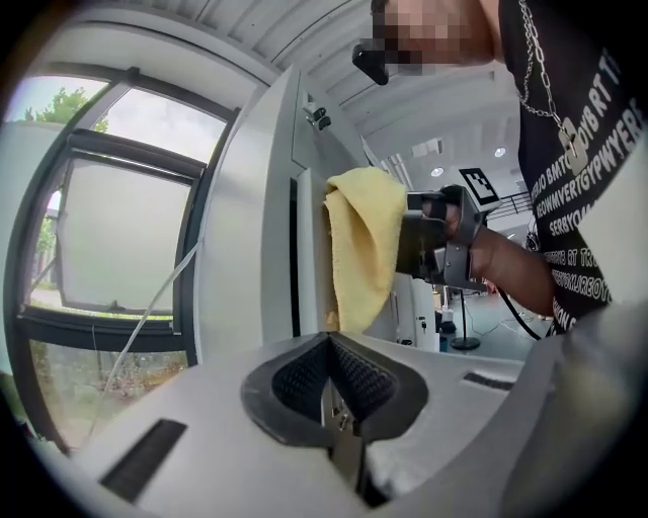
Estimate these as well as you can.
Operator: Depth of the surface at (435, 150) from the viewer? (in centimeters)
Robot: about 406.2 cm
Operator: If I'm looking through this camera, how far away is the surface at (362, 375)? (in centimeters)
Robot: about 6.7 cm
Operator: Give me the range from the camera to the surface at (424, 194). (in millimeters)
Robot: about 147 mm
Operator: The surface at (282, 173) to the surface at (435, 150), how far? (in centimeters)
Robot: about 667.9 cm
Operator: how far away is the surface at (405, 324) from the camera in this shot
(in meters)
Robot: about 0.430 m
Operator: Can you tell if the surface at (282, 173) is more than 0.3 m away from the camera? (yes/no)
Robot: no
